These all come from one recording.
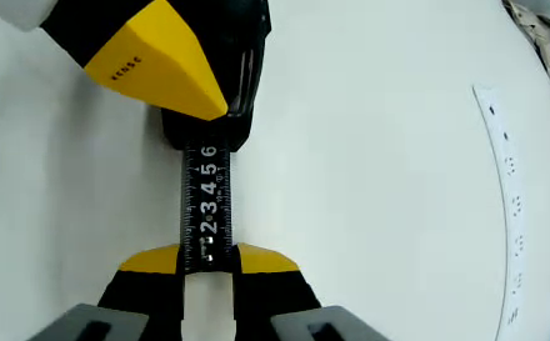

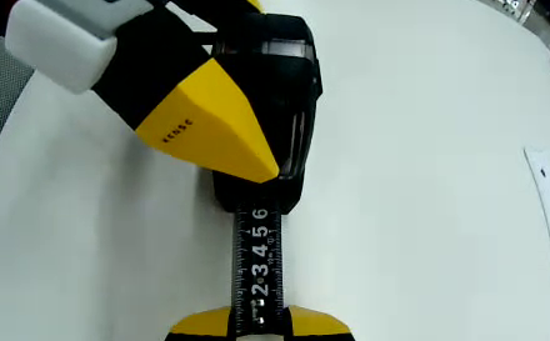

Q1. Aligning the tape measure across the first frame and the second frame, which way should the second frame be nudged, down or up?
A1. Up

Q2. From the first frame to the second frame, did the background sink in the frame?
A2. Yes

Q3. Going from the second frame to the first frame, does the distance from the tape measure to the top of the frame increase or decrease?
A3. Decrease

